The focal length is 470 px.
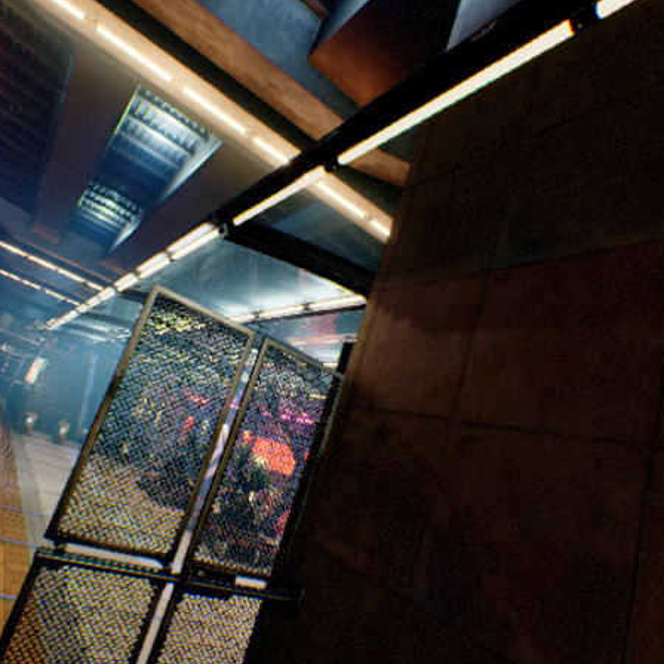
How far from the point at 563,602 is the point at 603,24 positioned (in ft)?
17.0

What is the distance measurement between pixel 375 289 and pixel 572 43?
3.19 metres

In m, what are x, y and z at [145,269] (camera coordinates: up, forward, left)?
(1.34, 9.78, 4.00)

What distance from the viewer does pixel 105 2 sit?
36.7ft

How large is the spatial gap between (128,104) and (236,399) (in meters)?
22.7

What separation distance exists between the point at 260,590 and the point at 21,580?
6.80 meters

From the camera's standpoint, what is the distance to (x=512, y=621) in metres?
3.27

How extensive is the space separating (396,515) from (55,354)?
4267 centimetres

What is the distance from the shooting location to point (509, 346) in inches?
166

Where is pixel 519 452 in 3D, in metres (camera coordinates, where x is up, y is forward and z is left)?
(-0.91, 3.73, -1.39)

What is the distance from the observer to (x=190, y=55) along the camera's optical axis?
12.5m

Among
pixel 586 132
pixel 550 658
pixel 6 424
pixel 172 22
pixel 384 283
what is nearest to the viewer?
pixel 550 658

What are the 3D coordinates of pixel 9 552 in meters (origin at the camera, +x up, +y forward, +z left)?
(-4.72, 9.42, 6.92)

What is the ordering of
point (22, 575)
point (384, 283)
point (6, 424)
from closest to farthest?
point (384, 283)
point (22, 575)
point (6, 424)

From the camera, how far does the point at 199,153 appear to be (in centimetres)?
2073

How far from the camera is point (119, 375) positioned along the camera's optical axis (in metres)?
4.06

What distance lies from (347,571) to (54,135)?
24.7 meters

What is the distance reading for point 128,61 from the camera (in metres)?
12.7

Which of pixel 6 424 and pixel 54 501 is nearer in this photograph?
pixel 54 501

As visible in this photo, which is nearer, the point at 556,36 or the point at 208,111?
the point at 556,36

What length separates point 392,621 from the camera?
3.92 metres

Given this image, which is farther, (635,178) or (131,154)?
(131,154)

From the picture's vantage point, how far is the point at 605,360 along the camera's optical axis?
11.7 ft
